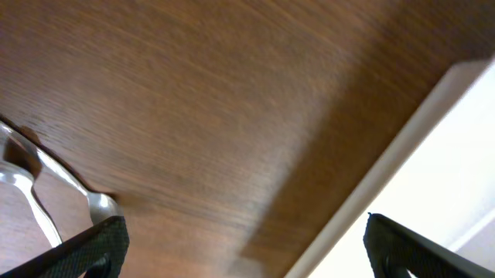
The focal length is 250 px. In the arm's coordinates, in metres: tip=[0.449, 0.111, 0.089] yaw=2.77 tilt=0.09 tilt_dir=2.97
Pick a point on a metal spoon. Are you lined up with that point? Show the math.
Metal spoon: pixel (16, 177)
Spot straight below the gripper: (235, 129)
Gap right in the image ≈ -0.162 m
Gap up in the image ≈ -0.033 m
Image right, in the arm's axes = (cos(yaw), sin(yaw)) = (cos(2.77), sin(2.77)) = (-0.932, 0.363)
Image up, in the arm's axes = (-sin(yaw), cos(yaw)) = (-0.363, -0.932)
Move = gap right × image right + gap up × image up = -0.162 × (-0.932, 0.363) + (-0.033) × (-0.363, -0.932) = (0.163, -0.028) m
New position = tip + move = (0.449, 0.111) + (0.163, -0.028) = (0.612, 0.083) m
Distance to move = √(0.163² + (-0.028)²) = 0.165 m
Lined up (within 0.02 m)? 0.165 ≥ 0.02, so no
